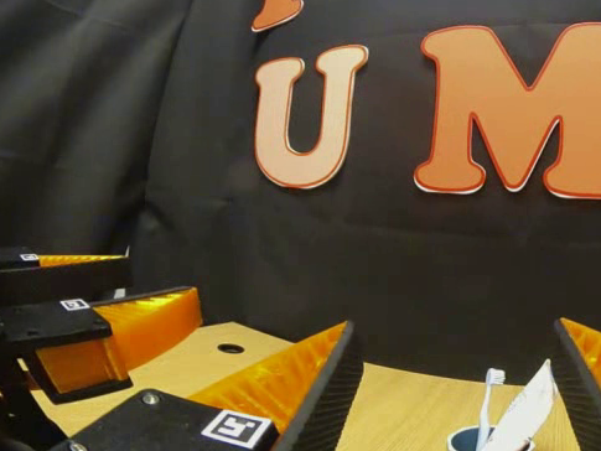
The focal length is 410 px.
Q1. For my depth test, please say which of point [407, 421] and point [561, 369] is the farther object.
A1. My answer is point [407, 421].

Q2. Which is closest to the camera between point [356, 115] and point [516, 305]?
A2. Going with point [516, 305].

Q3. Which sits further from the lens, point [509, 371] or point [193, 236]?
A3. It's point [193, 236].

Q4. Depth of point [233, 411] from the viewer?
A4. Approximately 9.5 centimeters.

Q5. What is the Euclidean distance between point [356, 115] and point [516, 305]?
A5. About 45.6 centimeters, straight-line.

